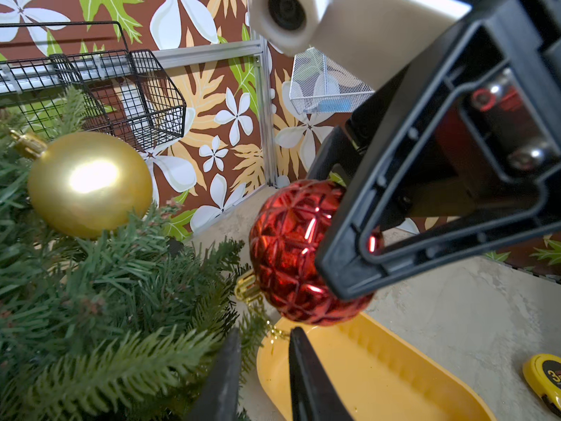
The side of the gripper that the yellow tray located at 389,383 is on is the right.
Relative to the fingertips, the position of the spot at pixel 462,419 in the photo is lower.
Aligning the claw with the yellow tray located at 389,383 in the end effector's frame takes 17 centimeters right and 25 centimeters down.
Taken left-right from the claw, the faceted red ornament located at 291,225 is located 1 centimeter right.
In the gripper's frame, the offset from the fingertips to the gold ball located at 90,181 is 9 centimeters left, 5 centimeters up and 5 centimeters forward.
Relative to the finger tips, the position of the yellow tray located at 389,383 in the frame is lower.
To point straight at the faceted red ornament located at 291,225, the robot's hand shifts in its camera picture up.
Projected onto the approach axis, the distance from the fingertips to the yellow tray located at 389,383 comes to 12 centimeters.
